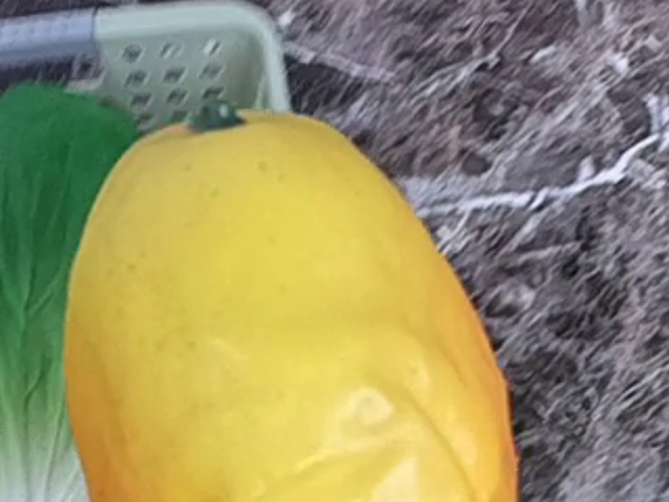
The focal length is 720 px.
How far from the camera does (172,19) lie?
0.242 metres

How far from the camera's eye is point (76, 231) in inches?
8.90

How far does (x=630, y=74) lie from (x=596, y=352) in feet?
0.515

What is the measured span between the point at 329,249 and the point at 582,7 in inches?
14.23

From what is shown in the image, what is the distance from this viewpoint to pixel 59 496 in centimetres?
22.0

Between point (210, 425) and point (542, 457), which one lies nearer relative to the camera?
point (210, 425)

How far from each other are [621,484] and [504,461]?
0.854ft

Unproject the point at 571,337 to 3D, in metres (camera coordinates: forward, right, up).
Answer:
(0.313, 0.107, -0.040)

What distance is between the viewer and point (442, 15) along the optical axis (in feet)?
1.175

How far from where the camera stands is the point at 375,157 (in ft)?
1.076

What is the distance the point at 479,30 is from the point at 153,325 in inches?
12.97

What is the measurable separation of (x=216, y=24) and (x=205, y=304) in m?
0.200

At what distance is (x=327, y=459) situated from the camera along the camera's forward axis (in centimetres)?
6.2

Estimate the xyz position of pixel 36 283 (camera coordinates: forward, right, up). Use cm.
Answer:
(22.0, -9.7, -1.2)

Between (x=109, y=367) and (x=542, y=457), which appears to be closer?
(x=109, y=367)

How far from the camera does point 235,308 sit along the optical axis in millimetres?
65

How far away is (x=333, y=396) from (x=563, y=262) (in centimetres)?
28.2

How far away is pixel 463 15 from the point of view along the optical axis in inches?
14.17

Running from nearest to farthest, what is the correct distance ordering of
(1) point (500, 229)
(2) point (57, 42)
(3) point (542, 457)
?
1. (2) point (57, 42)
2. (3) point (542, 457)
3. (1) point (500, 229)

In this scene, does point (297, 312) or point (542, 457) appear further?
point (542, 457)

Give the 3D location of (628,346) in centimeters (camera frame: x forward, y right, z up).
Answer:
(31.5, 13.7, -4.6)

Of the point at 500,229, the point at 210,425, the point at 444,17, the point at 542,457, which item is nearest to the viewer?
the point at 210,425

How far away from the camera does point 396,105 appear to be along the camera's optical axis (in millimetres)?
338
